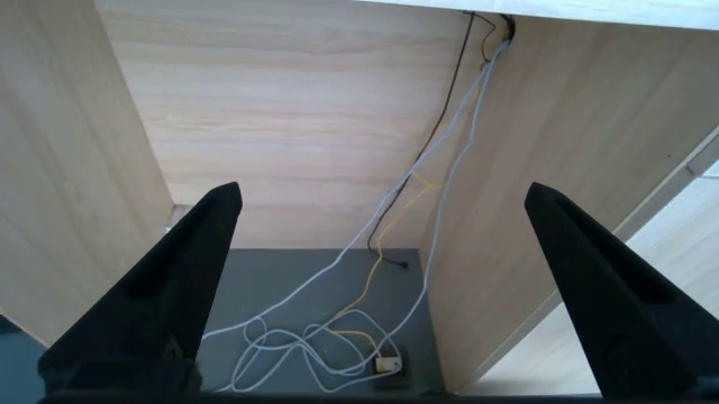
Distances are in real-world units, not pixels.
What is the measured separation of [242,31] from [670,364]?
2.472 feet

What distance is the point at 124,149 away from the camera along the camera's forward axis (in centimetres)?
72.0

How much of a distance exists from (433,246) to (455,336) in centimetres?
25.4

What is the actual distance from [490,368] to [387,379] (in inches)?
12.30

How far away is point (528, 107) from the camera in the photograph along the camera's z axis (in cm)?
62.3

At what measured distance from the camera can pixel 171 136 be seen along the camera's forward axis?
2.702 feet

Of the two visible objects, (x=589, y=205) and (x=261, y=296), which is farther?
(x=261, y=296)

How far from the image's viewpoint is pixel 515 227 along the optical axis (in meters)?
0.664

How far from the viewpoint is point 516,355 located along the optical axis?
0.688 metres

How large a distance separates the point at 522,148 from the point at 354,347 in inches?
26.11

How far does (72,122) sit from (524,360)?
2.882 ft

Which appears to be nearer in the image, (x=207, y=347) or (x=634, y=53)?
(x=634, y=53)

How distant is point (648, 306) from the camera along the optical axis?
79 mm

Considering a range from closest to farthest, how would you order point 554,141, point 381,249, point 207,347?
point 554,141 → point 207,347 → point 381,249

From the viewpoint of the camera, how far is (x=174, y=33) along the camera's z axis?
0.667m

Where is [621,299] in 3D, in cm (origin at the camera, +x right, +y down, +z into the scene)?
(5.9, 1.9, 8.3)

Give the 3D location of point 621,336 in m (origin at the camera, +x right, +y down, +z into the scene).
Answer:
(0.059, 0.028, 0.083)

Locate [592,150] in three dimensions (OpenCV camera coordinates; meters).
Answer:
(0.310, -0.080, 0.488)

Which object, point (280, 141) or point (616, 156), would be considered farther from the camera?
point (280, 141)

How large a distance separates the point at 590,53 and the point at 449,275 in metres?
0.589

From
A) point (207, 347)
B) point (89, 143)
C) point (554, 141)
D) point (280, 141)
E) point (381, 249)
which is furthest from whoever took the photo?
point (381, 249)

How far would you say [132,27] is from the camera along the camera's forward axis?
25.73 inches

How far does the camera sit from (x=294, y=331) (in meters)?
1.008
